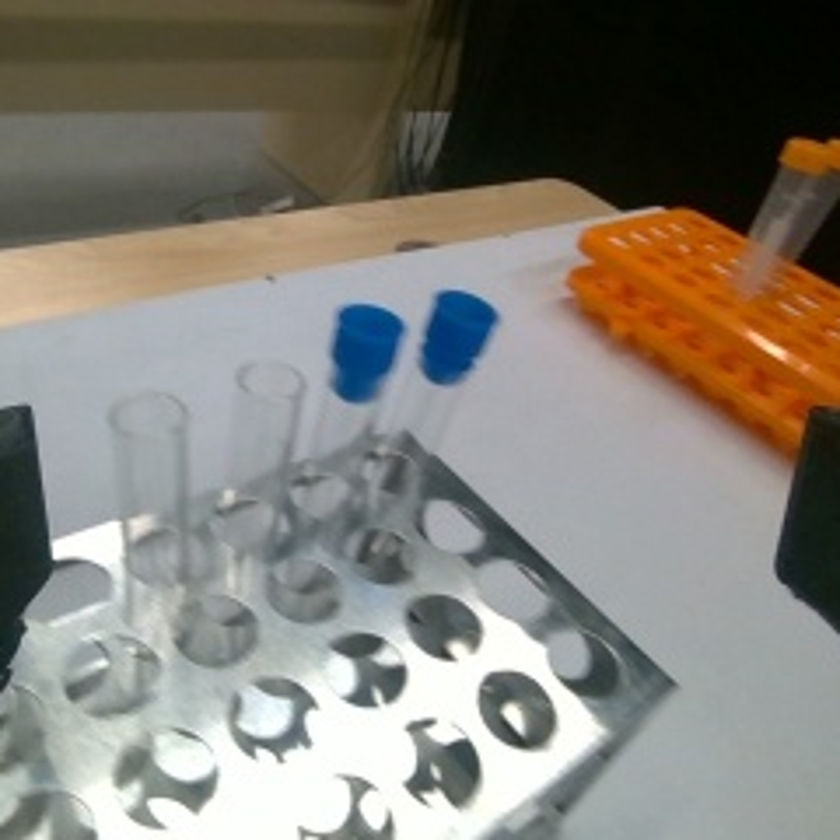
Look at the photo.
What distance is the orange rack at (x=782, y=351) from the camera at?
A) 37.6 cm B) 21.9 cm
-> A
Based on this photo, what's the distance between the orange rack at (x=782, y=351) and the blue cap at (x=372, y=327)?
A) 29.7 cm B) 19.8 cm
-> A
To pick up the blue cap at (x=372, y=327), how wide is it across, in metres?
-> 0.013 m
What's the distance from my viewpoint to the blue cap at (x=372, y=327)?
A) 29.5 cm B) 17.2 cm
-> B
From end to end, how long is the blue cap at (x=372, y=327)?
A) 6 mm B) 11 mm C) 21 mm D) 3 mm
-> C
